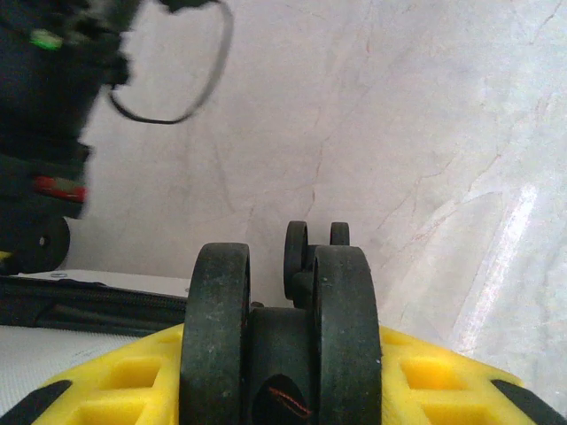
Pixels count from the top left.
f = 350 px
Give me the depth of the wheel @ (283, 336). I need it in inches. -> Estimated at 3.2 inches.
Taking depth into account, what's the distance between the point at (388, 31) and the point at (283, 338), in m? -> It's about 0.306 meters.
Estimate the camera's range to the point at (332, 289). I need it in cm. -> Estimated at 7.4 centimeters.
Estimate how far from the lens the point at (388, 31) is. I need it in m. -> Roughly 0.302 meters from the viewpoint.
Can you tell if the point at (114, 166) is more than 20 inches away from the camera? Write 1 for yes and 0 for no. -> 0
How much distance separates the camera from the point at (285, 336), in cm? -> The point at (285, 336) sits about 8.2 centimeters away.
